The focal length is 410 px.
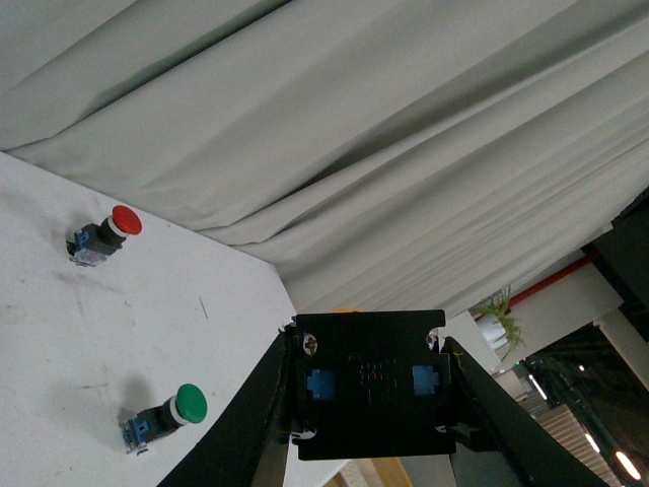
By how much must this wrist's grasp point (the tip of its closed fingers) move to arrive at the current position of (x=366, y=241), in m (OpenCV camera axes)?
(0.092, -0.039, 0.888)

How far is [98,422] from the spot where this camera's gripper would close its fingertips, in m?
0.37

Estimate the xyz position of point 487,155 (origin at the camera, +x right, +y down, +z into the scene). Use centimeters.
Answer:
(36.7, -21.1, 91.1)

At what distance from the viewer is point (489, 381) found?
8.0 cm

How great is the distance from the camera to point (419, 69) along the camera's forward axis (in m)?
0.57

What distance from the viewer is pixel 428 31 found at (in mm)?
518

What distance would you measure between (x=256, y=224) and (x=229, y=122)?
286 millimetres

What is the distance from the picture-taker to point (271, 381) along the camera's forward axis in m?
0.08

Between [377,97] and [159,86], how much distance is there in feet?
1.01

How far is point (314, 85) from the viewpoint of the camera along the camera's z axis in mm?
527

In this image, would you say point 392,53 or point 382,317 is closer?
point 382,317

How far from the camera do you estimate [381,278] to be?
46.75 inches

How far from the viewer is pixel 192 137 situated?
51.0 cm

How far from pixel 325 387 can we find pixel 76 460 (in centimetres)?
35.1

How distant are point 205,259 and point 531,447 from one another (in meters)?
0.70

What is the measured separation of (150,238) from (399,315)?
1.913 ft

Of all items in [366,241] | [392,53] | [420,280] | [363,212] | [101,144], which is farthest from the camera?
[420,280]

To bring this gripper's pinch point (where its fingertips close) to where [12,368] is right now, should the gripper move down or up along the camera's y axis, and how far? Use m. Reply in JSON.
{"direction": "down", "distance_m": 0.076}

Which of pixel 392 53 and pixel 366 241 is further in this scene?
pixel 366 241

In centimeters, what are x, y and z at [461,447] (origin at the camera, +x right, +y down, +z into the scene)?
(2.7, 3.9, 8.0)

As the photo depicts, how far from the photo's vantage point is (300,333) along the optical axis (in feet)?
0.30

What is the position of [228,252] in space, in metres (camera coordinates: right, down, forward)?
(-0.195, 0.006, 0.819)

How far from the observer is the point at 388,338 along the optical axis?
0.09m

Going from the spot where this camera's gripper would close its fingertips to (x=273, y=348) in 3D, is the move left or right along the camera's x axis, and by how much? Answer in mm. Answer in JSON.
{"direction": "left", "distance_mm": 20}

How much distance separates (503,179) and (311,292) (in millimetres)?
528

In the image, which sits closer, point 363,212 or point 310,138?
point 310,138

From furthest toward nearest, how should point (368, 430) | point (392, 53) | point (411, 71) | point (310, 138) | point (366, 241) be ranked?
point (366, 241), point (310, 138), point (411, 71), point (392, 53), point (368, 430)
